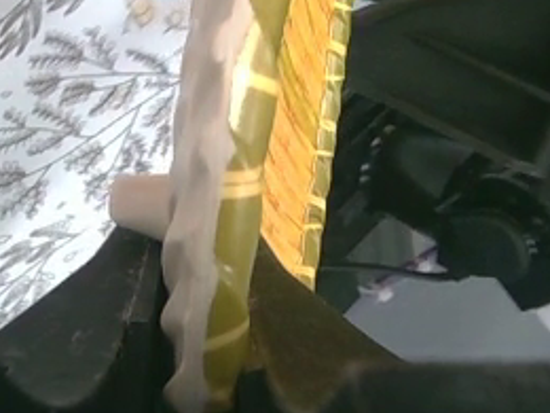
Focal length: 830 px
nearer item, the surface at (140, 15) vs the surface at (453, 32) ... The surface at (453, 32)
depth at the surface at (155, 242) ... 11.7 centimeters
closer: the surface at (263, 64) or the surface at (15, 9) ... The surface at (263, 64)
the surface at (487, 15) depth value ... 23.9 centimeters
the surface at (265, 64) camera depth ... 8.9 centimeters
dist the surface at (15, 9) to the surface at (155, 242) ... 22.0 centimeters
